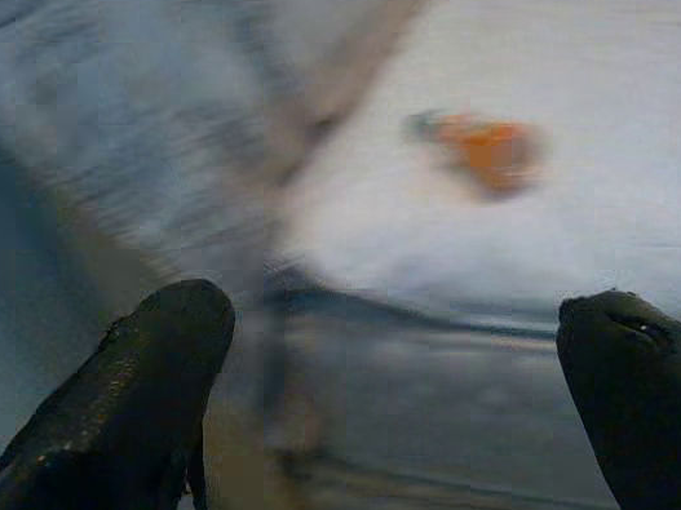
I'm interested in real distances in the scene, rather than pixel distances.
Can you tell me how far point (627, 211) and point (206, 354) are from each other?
517 mm

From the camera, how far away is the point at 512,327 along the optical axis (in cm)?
47.0

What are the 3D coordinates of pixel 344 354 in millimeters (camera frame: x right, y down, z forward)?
(4, 95, 503)

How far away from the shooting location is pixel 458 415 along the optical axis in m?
0.52

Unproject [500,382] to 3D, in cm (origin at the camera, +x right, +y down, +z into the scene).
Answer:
(14.8, 11.9, 48.9)

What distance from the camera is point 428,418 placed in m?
0.53

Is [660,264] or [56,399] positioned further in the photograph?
[660,264]

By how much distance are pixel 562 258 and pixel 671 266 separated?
8.9 centimetres

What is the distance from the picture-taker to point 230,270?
0.50m

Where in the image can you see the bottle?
[489,153]

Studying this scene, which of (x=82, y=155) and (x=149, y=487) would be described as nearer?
(x=149, y=487)

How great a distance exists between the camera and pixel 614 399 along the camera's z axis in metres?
0.08

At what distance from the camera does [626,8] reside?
0.87 meters

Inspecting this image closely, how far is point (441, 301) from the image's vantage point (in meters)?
0.48

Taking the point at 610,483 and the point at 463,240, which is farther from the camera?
the point at 463,240

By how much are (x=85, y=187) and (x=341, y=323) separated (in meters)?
0.24

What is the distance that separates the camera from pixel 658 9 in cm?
85.9

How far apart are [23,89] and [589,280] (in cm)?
46.6
